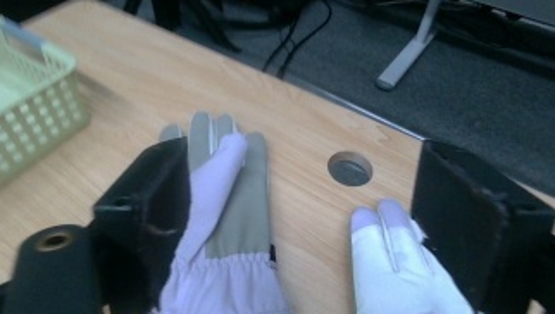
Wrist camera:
farther from camera (point (524, 154) vs point (80, 80))	point (524, 154)
sensor-to-point (133, 254) distance (metres)	0.069
dist point (138, 206) to point (205, 301) (metres)	0.248
estimated depth of point (138, 206) (metres)	0.067
closest to lens, point (205, 301) or point (495, 228)	point (495, 228)
point (264, 249) z-depth (metres)	0.322
estimated 3D distance, point (495, 228) to point (264, 249) (metres)	0.266
